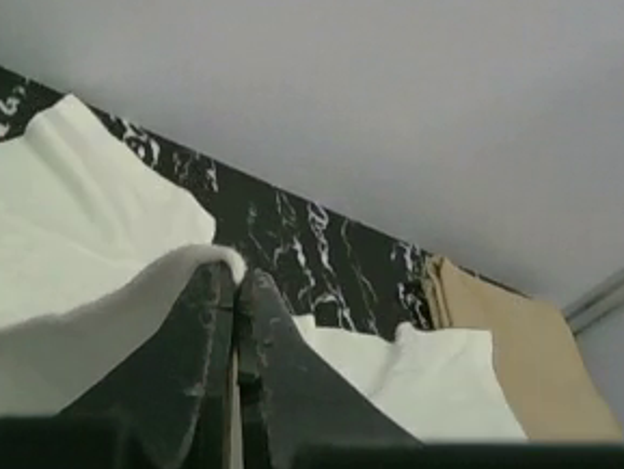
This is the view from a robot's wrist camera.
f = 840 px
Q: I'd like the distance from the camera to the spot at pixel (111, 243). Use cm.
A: 65.4 cm
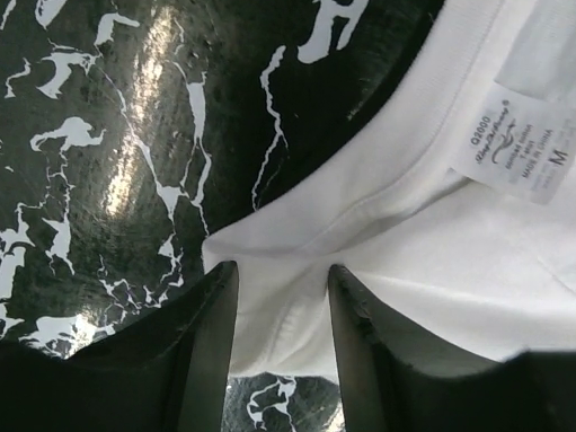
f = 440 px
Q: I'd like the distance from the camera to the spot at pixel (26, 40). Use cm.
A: 12.4 cm
